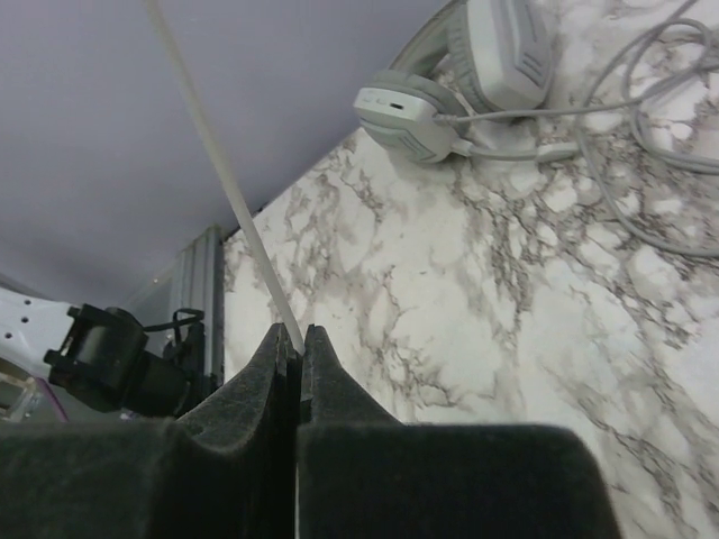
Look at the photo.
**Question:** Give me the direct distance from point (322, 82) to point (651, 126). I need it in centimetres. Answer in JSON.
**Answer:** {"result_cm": 39.5}

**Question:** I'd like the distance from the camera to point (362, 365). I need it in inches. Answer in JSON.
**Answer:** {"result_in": 15.7}

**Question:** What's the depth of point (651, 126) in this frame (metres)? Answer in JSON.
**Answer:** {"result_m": 0.353}

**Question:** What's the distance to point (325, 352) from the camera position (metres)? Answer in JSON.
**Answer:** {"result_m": 0.115}

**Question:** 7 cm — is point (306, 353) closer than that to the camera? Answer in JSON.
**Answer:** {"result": false}

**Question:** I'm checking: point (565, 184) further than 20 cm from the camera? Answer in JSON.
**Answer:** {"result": true}

